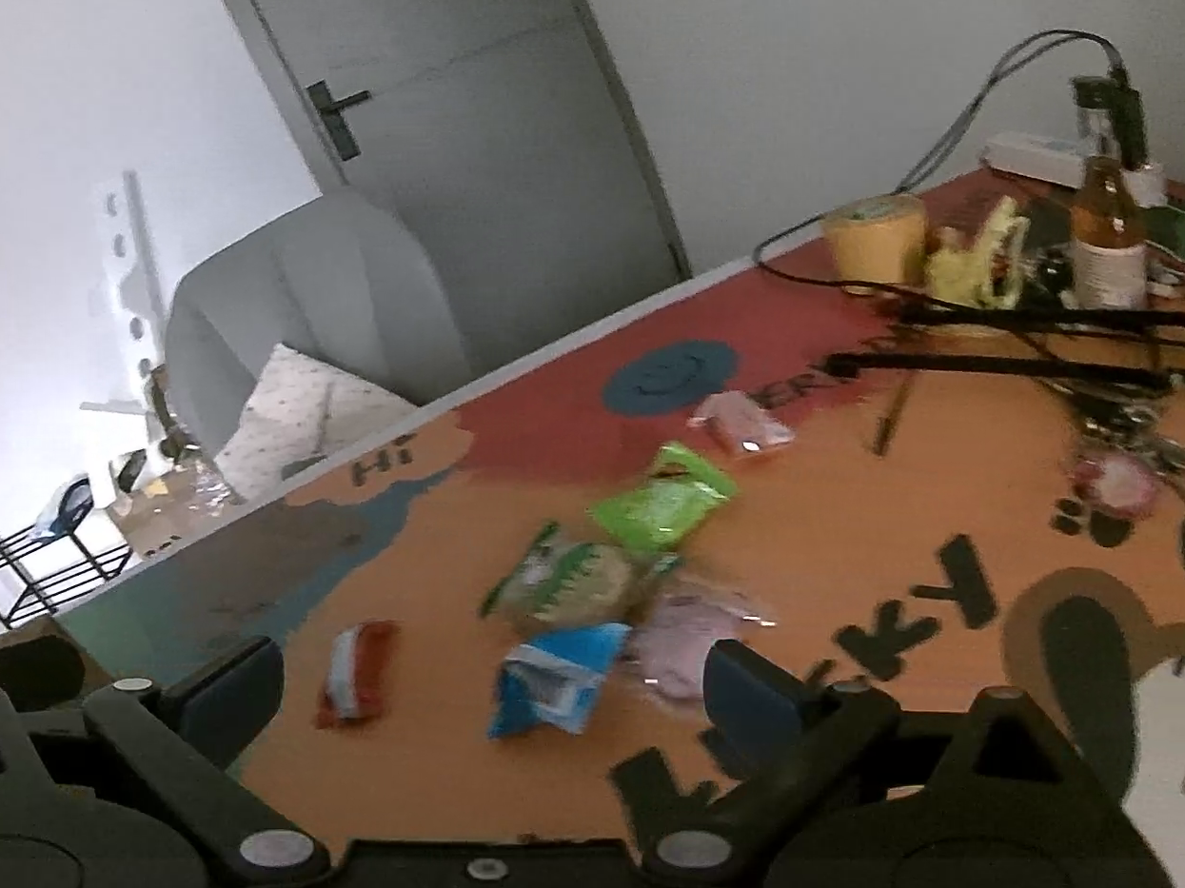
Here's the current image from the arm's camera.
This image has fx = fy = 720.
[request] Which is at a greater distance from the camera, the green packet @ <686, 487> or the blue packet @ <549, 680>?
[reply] the green packet
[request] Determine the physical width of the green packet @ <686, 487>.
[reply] It measures about 33 millimetres.
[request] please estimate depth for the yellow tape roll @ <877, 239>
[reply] That's 408 millimetres.
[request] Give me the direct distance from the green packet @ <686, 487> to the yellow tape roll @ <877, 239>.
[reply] It's about 248 millimetres.
